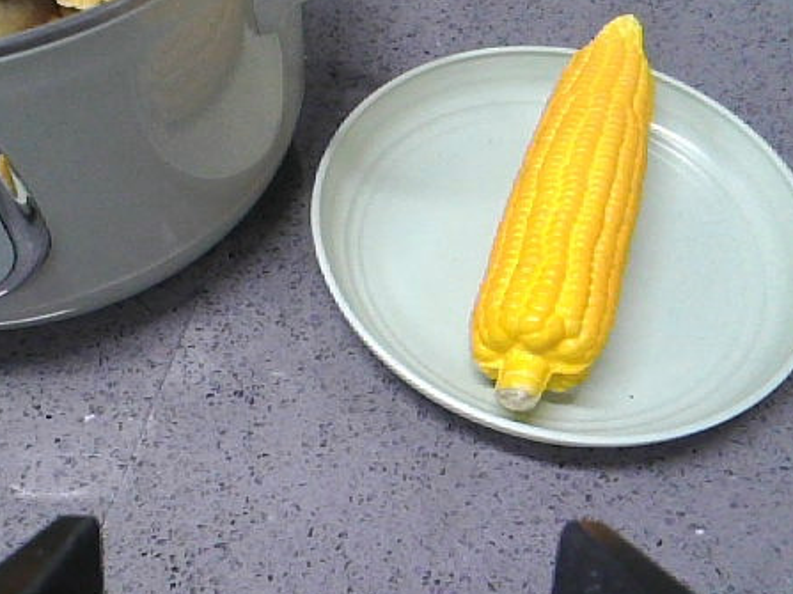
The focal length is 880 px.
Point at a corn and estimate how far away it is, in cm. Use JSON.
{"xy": [545, 304], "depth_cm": 29.6}
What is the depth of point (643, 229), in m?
0.371
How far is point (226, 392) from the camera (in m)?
0.333
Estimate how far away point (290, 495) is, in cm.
31.2
